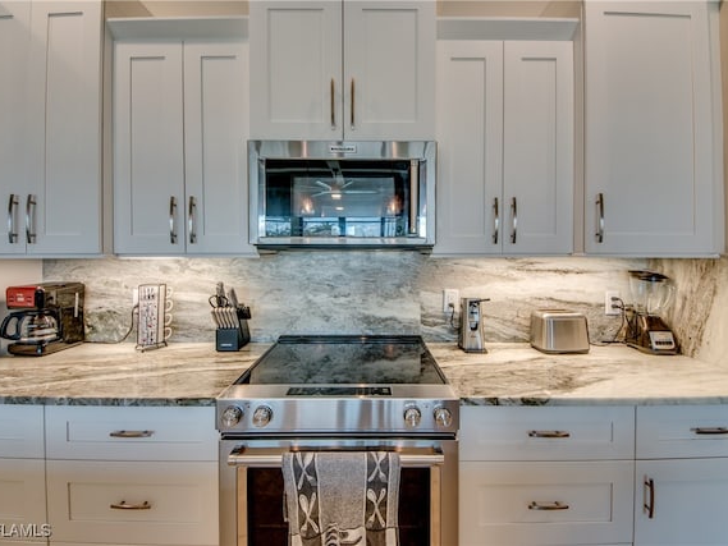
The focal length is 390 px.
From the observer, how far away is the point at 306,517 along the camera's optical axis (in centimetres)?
118

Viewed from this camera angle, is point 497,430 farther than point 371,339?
No

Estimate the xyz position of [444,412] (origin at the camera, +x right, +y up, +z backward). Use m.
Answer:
(0.26, -0.44, -1.23)

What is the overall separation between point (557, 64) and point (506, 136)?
37cm

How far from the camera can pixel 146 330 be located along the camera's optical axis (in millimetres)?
1864

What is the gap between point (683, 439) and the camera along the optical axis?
127 centimetres

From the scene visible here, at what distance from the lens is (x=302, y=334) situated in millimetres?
1986

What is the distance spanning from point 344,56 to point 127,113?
36.9 inches

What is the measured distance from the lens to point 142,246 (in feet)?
5.42

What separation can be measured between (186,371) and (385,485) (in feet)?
2.92

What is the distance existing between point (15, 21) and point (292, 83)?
1152 mm

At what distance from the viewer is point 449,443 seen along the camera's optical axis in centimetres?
124

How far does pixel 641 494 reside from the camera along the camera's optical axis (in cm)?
127

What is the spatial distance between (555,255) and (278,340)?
1353mm

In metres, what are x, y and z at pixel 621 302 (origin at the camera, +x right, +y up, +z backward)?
(1.31, -0.15, -1.95)

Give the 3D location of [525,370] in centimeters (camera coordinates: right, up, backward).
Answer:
(64, -39, -153)

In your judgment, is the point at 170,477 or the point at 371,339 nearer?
the point at 170,477

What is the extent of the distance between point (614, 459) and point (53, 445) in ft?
6.11

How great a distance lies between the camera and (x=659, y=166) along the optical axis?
1556mm

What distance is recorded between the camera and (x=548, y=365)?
1.60 metres
